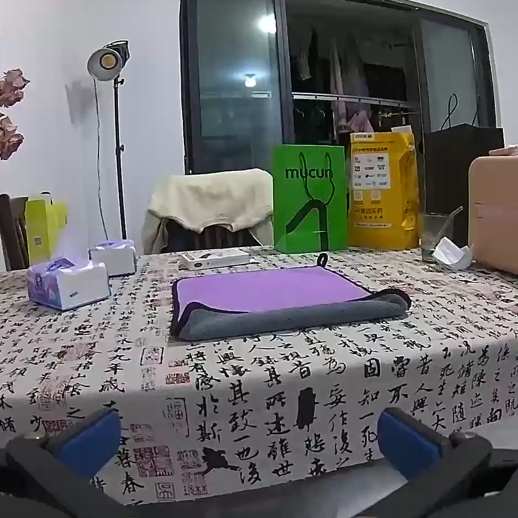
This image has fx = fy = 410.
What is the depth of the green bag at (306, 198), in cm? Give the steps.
True size ≈ 18.3 cm
Edges: (273, 199), (345, 198)
Apparent size = √((345 - 273)² + (199 - 198)²) = 72 px
Depth = focal length × true size / apparent size = 410 × 18.3 / 72 = 104.2 cm
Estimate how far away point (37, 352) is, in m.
0.42
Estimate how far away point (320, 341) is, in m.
0.42
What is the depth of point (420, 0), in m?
2.07
